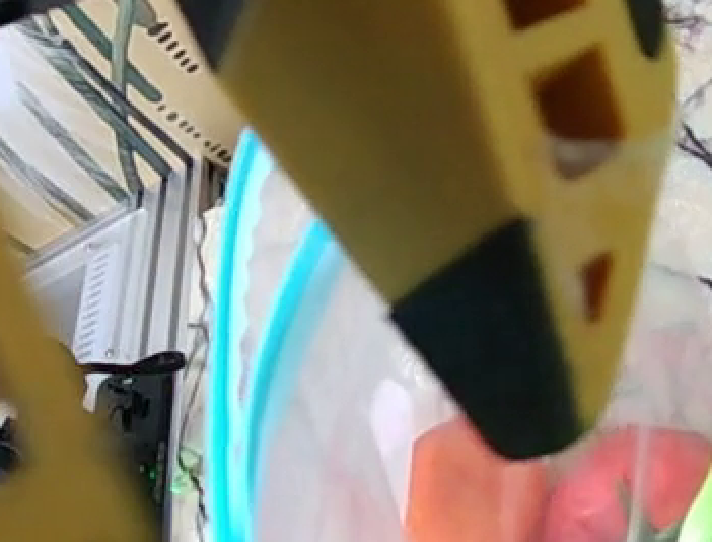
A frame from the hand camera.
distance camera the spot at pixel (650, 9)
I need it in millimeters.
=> Roughly 85 mm.
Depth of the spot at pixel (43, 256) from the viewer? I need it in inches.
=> The spot at pixel (43, 256) sits about 28.0 in away.
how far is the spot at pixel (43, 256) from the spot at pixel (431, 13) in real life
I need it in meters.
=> Approximately 0.698 m.
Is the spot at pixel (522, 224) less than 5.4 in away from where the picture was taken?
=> Yes.
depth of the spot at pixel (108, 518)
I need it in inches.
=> It's roughly 2.3 in from the lens.
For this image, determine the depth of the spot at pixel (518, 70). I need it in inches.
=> Depth: 2.9 in.
